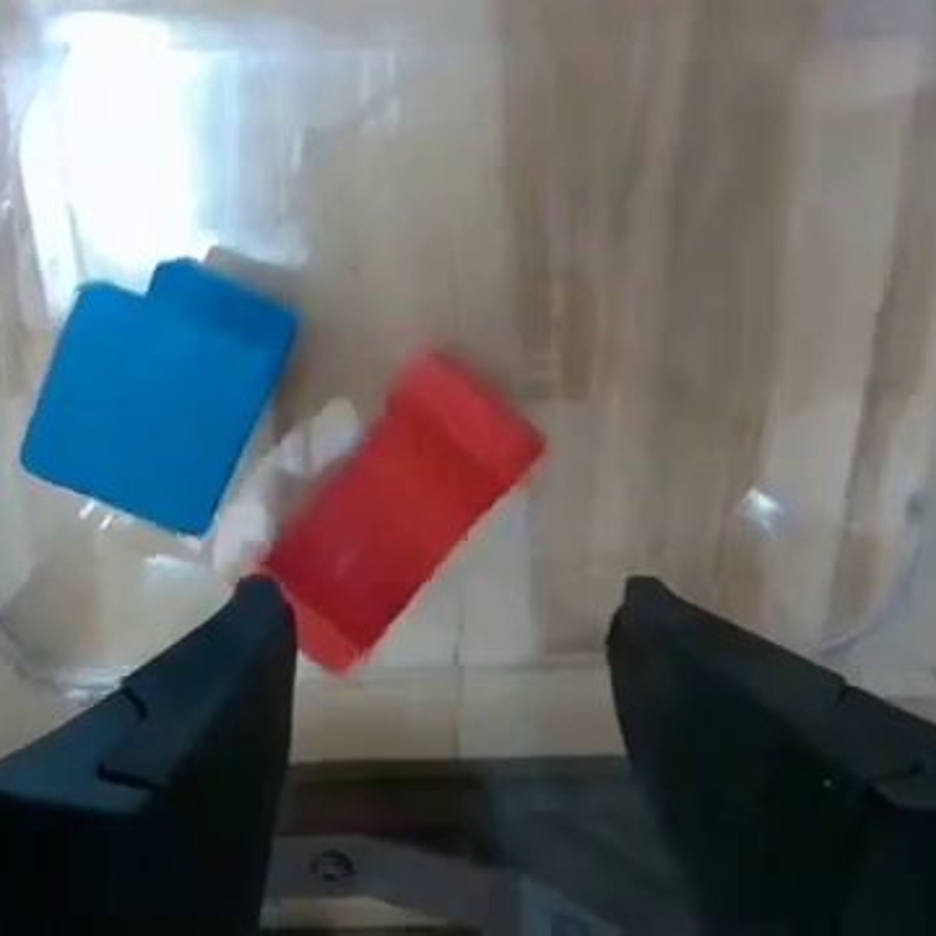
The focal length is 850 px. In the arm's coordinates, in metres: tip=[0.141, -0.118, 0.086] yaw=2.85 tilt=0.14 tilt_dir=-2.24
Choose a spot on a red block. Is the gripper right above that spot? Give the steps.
Red block: at (396, 508)
Spot straight below the gripper: (414, 523)
Error right in the image: about -0.003 m
Error up in the image: about 0.003 m
Image right, in the arm's axes = (cos(yaw), sin(yaw)) = (cos(2.85), sin(2.85)) = (-0.958, 0.287)
Image up, in the arm's axes = (-sin(yaw), cos(yaw)) = (-0.287, -0.958)
Move = error right * image right + error up * image up = -0.003 * (-0.958, 0.287) + 0.003 * (-0.287, -0.958) = (0.002, -0.004) m
Target = tip + move = (0.141, -0.118) + (0.002, -0.004) = (0.143, -0.122) m
Length of the move = sqrt(0.002^2 + (-0.004)^2) = 0.004 m
Lined up (within 0.02 m)? 0.004 < 0.02, so yes
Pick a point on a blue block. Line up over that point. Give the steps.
Blue block: at (157, 391)
Spot straight below the gripper: (414, 523)
Error right in the image: about -0.040 m
Error up in the image: about 0.029 m
Image right, in the arm's axes = (cos(yaw), sin(yaw)) = (cos(2.85), sin(2.85)) = (-0.958, 0.287)
Image up, in the arm's axes = (-sin(yaw), cos(yaw)) = (-0.287, -0.958)
Move = error right * image right + error up * image up = -0.040 * (-0.958, 0.287) + 0.029 * (-0.287, -0.958) = (0.030, -0.039) m
Target = tip + move = (0.141, -0.118) + (0.030, -0.039) = (0.171, -0.157) m
Length of the move = sqrt(0.030^2 + (-0.039)^2) = 0.049 m
Lined up before moving (within 0.02 m)? 0.049 >= 0.02, so no
